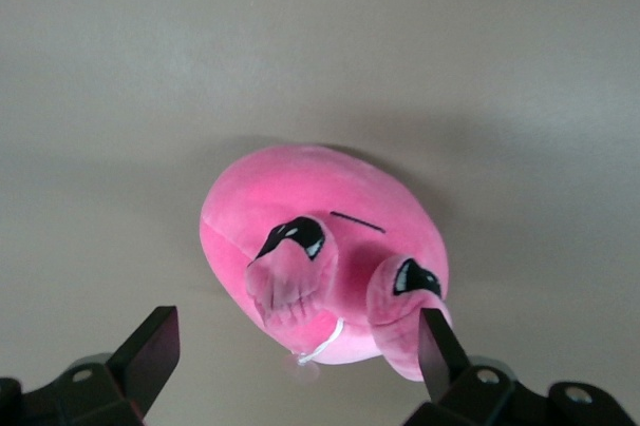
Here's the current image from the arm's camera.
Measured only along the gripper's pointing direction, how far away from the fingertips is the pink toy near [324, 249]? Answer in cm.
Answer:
around 3.8 cm
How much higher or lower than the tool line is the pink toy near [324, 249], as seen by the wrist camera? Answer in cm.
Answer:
up 2.4 cm
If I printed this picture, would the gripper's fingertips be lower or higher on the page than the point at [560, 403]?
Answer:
higher
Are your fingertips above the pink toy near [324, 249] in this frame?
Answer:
no
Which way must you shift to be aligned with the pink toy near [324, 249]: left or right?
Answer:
right
